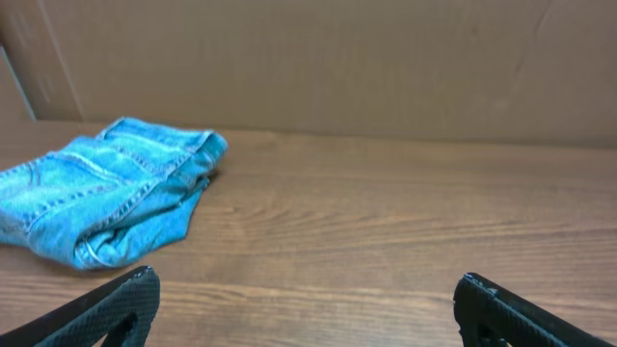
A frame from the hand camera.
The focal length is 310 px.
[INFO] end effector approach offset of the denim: 0.196 meters
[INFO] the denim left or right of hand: Left
